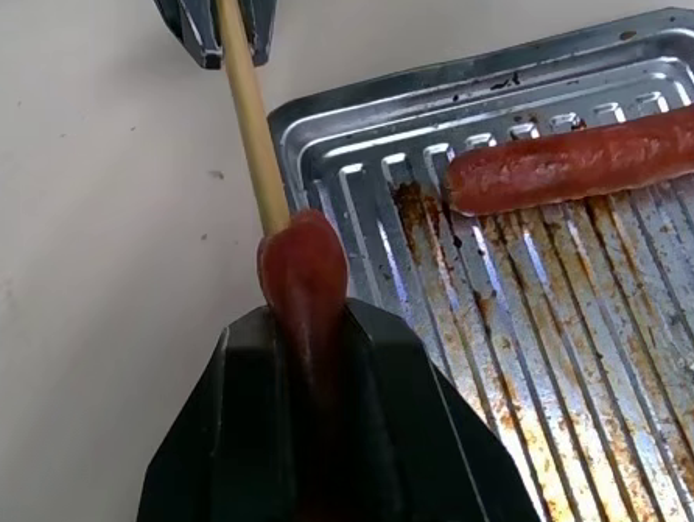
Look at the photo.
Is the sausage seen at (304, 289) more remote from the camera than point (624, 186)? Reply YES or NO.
NO
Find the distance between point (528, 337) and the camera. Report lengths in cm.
It's 16.3 cm away.
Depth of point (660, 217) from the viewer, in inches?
Roughly 6.9 in from the viewpoint.
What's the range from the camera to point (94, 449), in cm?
It's roughly 14.8 cm from the lens.
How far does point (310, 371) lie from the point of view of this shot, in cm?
The camera is 8.1 cm from point (310, 371).
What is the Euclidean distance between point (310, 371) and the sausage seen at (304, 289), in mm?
Just about 11 mm.
